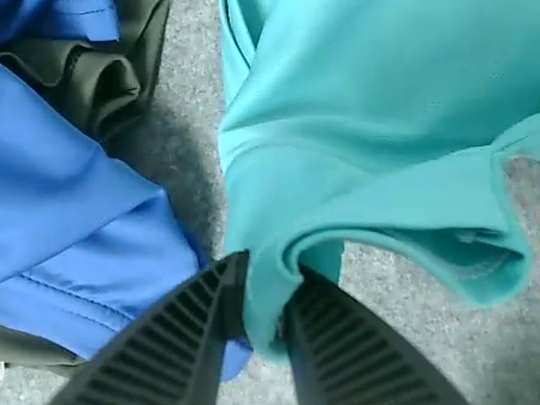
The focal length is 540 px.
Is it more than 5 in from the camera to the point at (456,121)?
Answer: Yes.
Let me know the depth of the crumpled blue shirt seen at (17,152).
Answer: ~8.0 in.
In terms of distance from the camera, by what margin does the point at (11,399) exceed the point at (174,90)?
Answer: ~2.0 in.
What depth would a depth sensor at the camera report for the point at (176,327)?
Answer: ~4.1 in.
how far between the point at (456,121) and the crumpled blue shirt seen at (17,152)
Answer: ~6.4 in.
